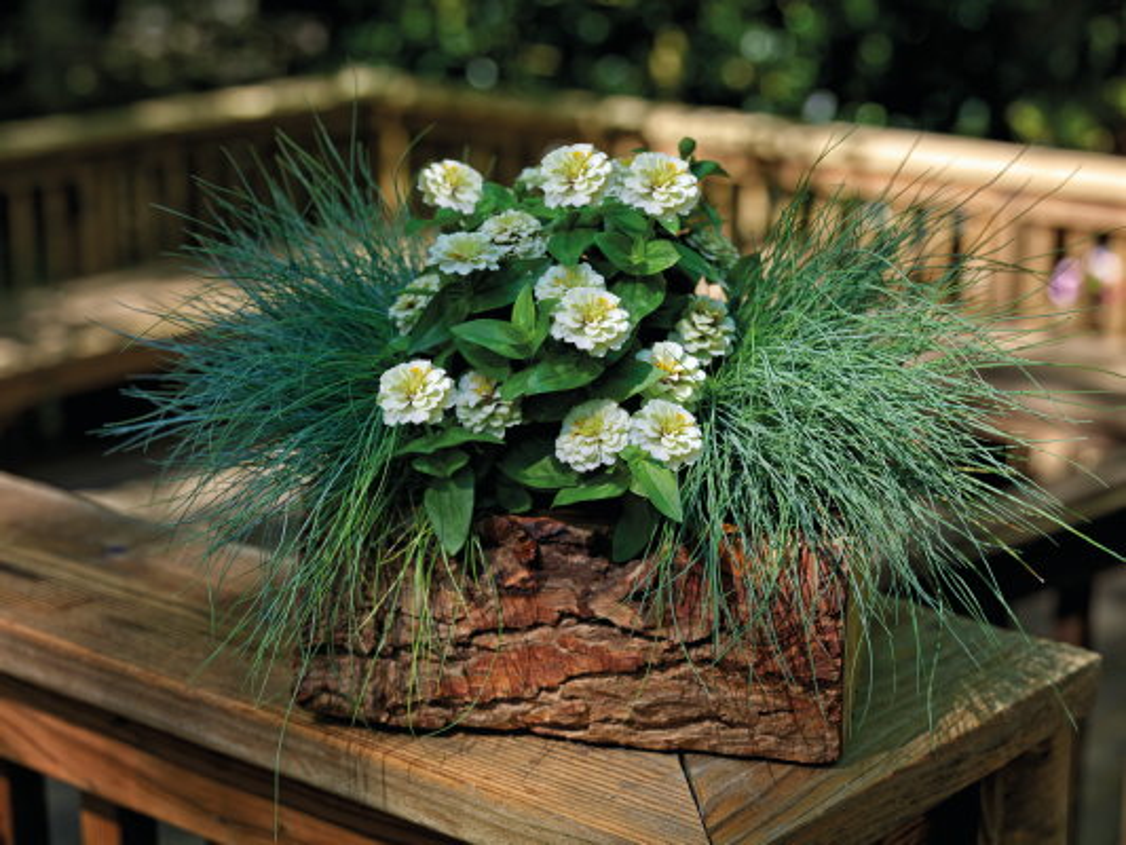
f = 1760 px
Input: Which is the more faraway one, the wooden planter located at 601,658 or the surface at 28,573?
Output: Farther: the surface at 28,573
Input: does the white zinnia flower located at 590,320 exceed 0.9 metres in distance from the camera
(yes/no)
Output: yes
